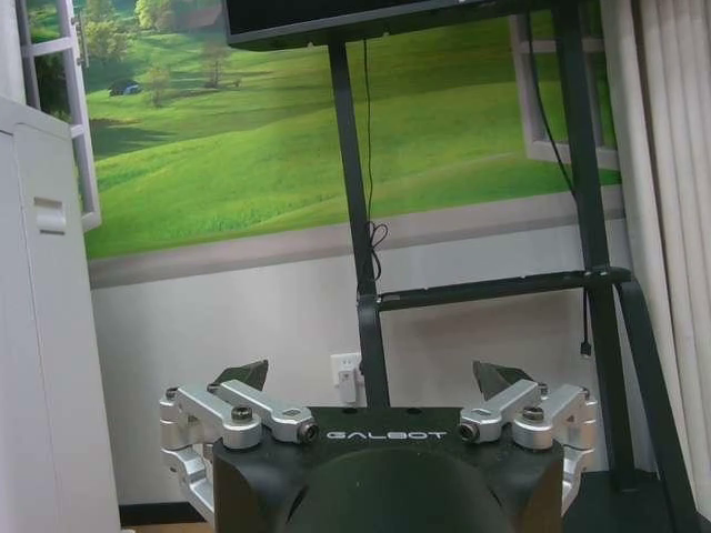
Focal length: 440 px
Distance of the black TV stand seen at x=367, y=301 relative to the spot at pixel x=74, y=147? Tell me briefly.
Approximately 956 mm.
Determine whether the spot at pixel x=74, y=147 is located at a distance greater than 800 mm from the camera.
yes
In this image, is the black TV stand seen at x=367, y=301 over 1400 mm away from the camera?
no
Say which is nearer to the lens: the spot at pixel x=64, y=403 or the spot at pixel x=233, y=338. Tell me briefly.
Going with the spot at pixel x=64, y=403.
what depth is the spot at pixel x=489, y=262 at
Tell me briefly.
It's about 1097 mm away.
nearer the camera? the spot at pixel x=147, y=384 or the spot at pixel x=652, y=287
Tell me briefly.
Going with the spot at pixel x=652, y=287.
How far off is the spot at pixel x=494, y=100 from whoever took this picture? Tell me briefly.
It's about 1080 mm away.
